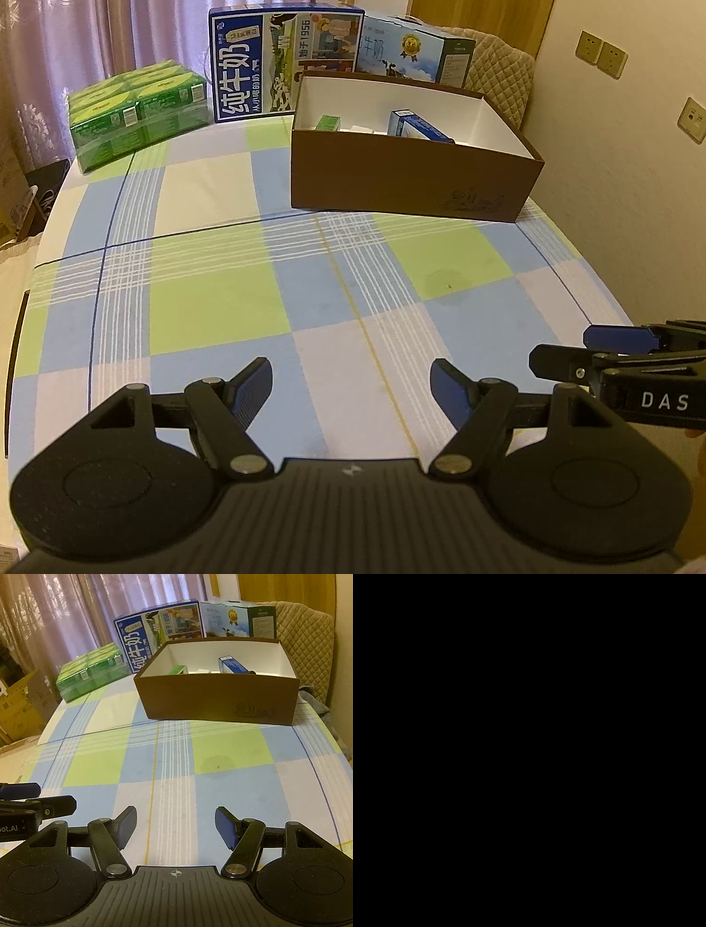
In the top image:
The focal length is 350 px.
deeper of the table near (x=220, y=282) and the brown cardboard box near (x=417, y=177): the brown cardboard box
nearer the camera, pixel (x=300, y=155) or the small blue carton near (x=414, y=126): pixel (x=300, y=155)
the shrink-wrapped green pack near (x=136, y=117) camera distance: 46.3 centimetres
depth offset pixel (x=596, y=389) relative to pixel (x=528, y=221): -38.5 centimetres
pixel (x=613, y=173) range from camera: 75.3 centimetres
